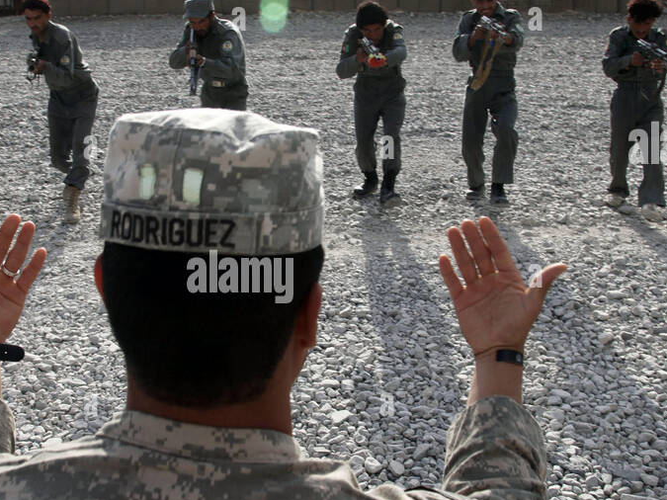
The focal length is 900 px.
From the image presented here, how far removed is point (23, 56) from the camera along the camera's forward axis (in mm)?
16526

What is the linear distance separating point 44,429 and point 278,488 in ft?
11.2

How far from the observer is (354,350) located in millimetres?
5084

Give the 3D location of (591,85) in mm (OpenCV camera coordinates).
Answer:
(3708, -2361, 13804)

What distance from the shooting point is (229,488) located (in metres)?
1.11

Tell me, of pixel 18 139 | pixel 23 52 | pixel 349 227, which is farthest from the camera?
pixel 23 52

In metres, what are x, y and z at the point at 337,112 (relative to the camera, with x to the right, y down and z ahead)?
(0.03, -1.80, 12.11)

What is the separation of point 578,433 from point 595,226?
3502 mm

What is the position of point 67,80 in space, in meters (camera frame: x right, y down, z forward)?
(-2.28, -1.45, 7.67)

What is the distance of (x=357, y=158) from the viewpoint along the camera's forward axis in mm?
8276

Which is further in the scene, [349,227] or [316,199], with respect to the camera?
[349,227]

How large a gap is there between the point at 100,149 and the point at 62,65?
2.17 meters

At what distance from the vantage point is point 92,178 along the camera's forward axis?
9233mm

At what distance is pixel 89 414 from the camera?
437 centimetres

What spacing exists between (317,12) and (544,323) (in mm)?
16941

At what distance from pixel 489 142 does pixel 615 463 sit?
6.46 m

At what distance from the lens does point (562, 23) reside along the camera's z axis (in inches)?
774

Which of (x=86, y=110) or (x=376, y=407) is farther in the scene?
(x=86, y=110)

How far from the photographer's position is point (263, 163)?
1200mm

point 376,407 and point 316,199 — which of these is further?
point 376,407

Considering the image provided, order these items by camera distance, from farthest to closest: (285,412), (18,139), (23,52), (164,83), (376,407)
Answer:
(23,52) → (164,83) → (18,139) → (376,407) → (285,412)

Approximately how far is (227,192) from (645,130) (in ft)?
23.6

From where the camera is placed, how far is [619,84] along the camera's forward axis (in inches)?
306
